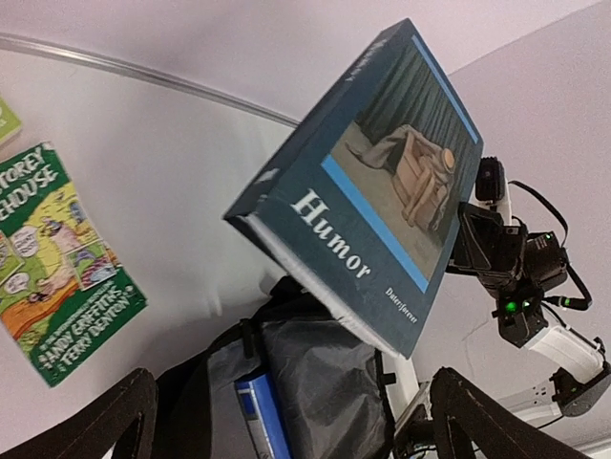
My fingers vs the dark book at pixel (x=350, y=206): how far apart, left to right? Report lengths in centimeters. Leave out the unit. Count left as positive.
-3.2
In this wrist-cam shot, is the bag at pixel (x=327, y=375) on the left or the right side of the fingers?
right
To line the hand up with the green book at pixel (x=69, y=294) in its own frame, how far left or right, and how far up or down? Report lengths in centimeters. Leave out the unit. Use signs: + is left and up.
20.5, -7.2
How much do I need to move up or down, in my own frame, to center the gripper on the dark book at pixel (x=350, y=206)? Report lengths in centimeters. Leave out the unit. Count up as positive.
1.1
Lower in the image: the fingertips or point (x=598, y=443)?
point (x=598, y=443)
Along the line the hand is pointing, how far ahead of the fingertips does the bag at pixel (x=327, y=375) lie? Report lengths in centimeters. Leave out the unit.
20.6
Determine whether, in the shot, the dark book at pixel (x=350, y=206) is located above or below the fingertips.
above
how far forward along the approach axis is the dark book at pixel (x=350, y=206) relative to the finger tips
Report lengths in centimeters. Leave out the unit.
12.3
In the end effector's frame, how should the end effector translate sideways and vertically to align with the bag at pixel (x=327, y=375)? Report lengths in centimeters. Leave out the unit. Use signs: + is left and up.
-3.9, -25.8
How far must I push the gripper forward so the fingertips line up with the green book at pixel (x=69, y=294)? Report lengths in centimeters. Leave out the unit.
12.5
